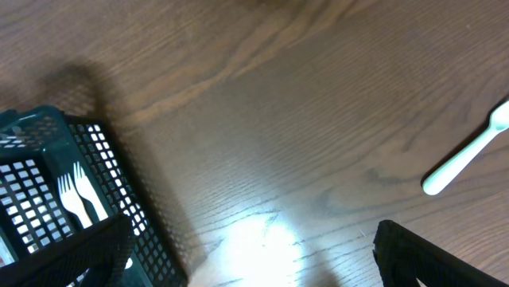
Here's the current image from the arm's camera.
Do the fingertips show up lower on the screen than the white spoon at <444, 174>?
yes
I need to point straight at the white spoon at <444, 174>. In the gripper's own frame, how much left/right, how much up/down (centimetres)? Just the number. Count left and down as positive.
(-23.4, +9.5)
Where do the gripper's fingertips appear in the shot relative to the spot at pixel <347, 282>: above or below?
above
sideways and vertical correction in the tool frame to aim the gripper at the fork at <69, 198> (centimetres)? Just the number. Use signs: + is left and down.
(+24.7, +13.9)
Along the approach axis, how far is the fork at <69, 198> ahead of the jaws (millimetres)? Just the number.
208
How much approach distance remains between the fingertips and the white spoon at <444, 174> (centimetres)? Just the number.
19.9
